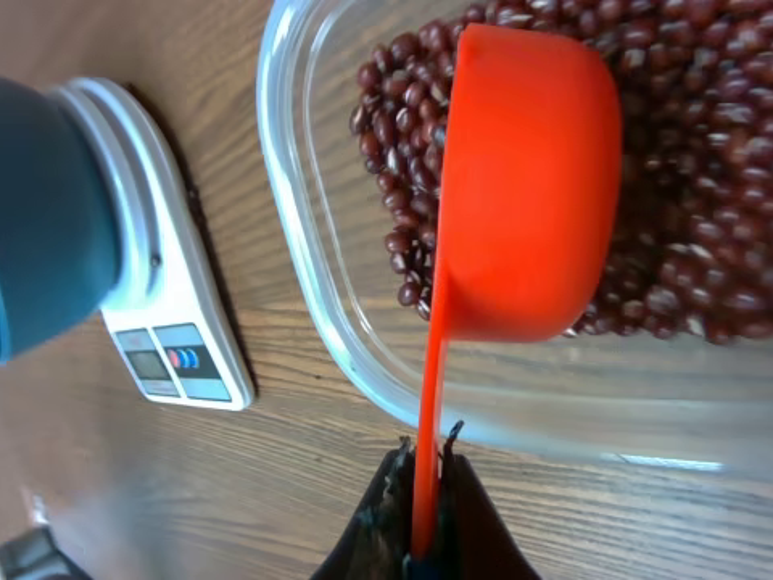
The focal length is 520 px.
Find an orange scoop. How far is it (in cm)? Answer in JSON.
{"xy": [532, 147], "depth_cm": 9.1}
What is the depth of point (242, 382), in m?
0.32
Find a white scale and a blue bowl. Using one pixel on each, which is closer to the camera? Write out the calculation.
White scale: at (163, 313), depth ~ 32.8 cm
Blue bowl: at (23, 239), depth ~ 24.3 cm
Comparison: 24.3 < 32.8
Answer: blue bowl
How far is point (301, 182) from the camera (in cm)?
14.0
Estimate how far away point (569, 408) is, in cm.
19.0
